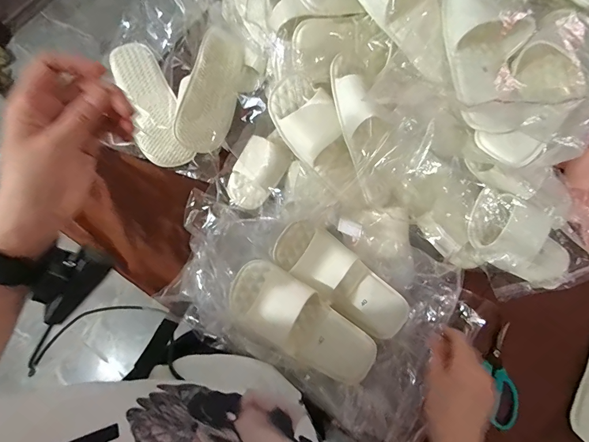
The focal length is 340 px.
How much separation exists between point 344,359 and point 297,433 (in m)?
0.159

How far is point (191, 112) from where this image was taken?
1.930 feet

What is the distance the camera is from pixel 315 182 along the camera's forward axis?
53.3 cm

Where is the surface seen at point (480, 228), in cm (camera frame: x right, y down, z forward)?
(27.4, 1.1, 50.0)

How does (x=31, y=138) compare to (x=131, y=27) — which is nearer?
(x=31, y=138)

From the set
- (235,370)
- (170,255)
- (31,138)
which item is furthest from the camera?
(170,255)

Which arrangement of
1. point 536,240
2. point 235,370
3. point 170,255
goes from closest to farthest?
point 235,370
point 536,240
point 170,255

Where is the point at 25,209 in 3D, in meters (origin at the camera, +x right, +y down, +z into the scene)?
(-0.201, -0.009, 0.253)

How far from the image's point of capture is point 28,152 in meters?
0.246

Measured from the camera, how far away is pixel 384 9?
1.533ft

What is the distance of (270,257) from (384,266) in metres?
0.180

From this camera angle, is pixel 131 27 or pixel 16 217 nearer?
pixel 16 217

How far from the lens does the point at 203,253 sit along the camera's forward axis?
21.05 inches

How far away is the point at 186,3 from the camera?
61.6 cm

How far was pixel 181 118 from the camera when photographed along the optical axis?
584mm

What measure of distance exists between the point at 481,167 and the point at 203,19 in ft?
1.785

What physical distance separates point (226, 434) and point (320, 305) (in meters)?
0.244

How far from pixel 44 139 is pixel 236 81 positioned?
0.426m

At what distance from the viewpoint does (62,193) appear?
0.265m

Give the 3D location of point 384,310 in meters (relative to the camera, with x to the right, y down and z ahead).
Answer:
(0.141, 0.141, 0.536)

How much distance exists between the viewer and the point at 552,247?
0.551 meters

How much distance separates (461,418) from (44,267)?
1.399 feet

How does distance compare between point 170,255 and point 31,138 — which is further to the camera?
point 170,255
